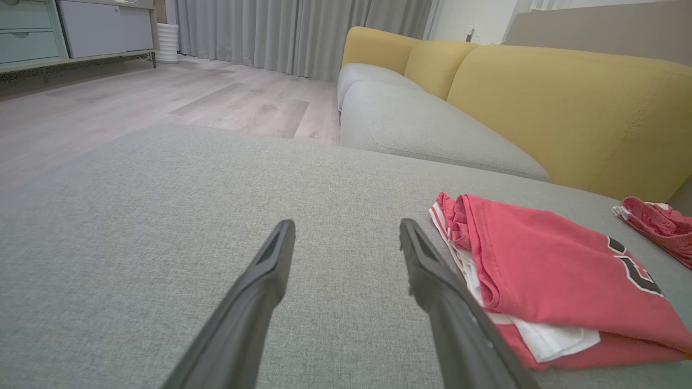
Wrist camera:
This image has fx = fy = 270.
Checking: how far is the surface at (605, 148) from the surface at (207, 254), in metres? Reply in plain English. The Euclidean distance from the surface at (605, 148) to the surface at (207, 254) measures 0.907 m.
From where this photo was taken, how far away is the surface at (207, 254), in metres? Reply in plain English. Seen from the camera, the surface at (207, 254) lies at a depth of 0.214 m.
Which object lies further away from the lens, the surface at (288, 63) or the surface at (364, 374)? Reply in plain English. Out of the surface at (288, 63) and the surface at (364, 374), the one further from the camera is the surface at (288, 63).
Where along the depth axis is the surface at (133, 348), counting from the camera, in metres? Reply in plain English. Seen from the camera, the surface at (133, 348) lies at a depth of 0.155 m.
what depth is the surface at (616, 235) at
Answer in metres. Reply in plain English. The depth at the surface at (616, 235) is 0.359 m.
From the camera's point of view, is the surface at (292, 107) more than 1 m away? yes
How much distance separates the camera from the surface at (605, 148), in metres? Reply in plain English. The z-distance from the camera to the surface at (605, 148) is 0.645 m.
